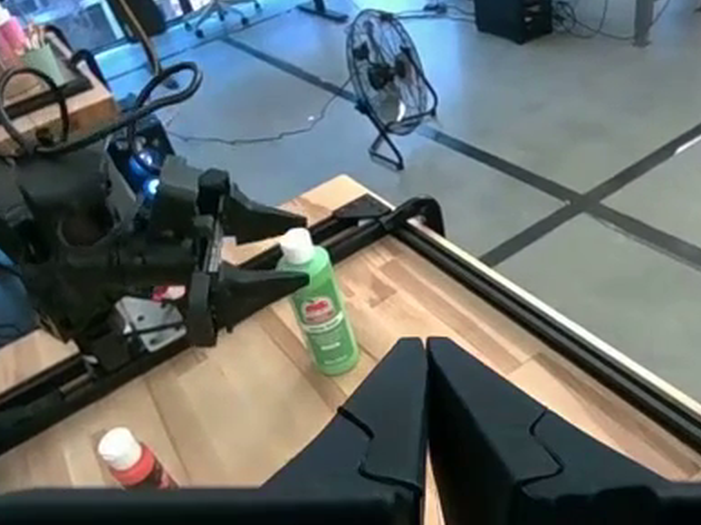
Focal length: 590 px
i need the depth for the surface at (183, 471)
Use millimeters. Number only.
561
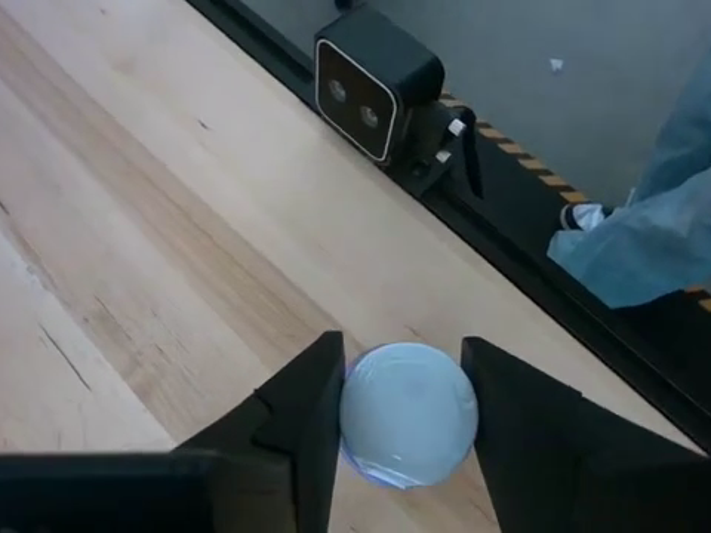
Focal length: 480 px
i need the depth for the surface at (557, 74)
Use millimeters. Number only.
1142
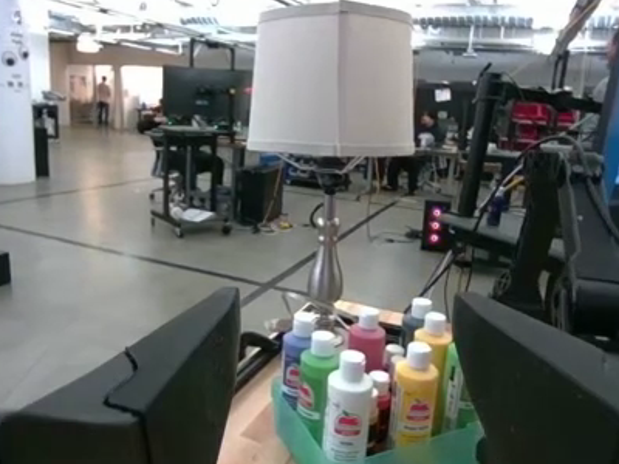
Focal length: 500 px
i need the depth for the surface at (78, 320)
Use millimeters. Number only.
2340
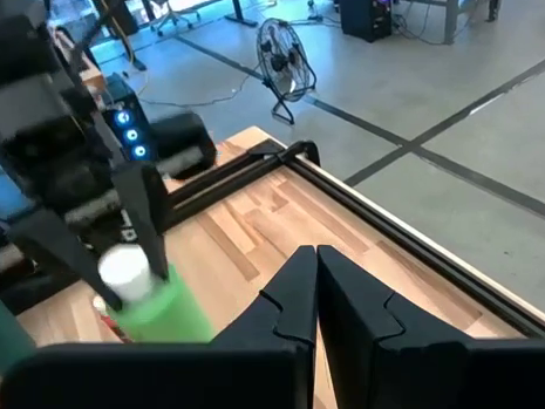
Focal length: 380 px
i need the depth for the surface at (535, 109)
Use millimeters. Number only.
2162
